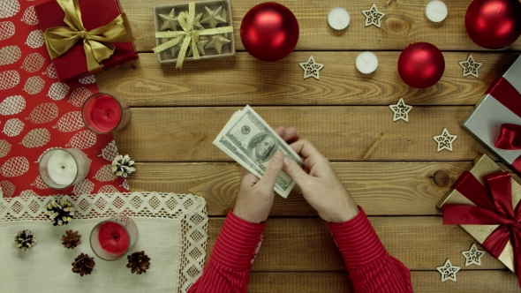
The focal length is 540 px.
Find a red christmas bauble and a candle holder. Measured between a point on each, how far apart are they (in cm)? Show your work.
Red christmas bauble: at (421, 64), depth ≈ 88.5 cm
Candle holder: at (63, 167), depth ≈ 93.1 cm
Gap in the image plane ≈ 63.2 cm
Depth gap = 93.1 − 88.5 = 4.6 cm
Straight-line distance = √(gap in the image plane² + depth gap²) = √(63.2² + 4.6²) = 63.4 cm
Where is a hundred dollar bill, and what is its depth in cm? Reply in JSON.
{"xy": [255, 146], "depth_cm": 87.4}
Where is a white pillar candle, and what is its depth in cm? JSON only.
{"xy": [62, 168], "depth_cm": 93.1}
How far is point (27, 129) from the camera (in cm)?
95.4
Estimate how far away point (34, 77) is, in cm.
95.4
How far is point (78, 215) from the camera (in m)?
0.951
